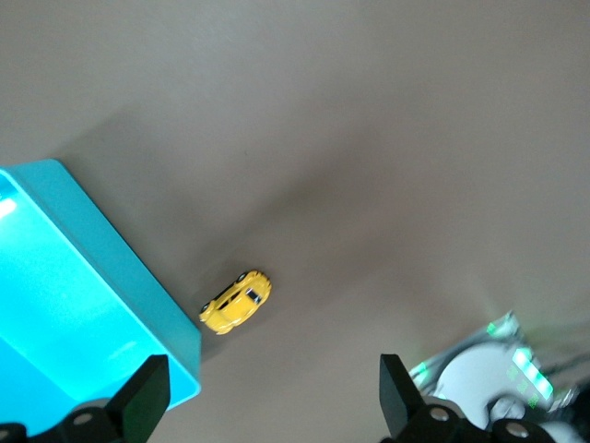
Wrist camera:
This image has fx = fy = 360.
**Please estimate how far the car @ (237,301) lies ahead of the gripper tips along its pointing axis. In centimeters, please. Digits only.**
30.0

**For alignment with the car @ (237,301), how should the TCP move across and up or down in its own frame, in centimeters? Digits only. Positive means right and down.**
-7.0, 6.4

